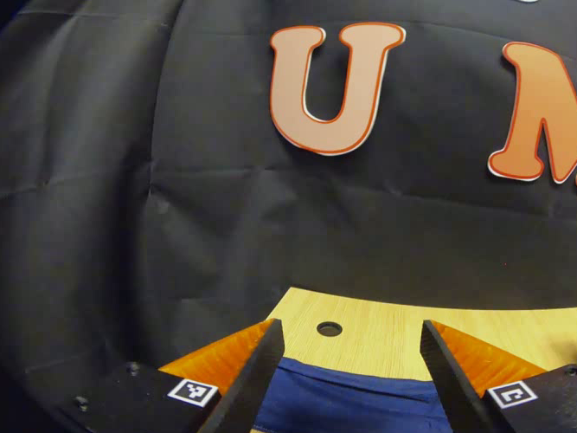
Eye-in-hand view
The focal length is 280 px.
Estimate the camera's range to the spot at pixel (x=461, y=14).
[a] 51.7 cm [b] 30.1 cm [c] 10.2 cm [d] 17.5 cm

[b]

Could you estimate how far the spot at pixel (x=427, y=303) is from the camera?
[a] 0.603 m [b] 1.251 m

[a]

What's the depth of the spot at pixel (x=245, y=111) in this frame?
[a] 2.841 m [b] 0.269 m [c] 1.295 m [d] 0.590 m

[d]

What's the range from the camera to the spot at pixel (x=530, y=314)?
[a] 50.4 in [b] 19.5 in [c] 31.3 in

[b]

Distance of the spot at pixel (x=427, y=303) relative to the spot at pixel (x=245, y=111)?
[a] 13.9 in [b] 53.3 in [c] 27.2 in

[c]

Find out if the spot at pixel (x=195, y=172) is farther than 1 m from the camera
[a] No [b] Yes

[a]

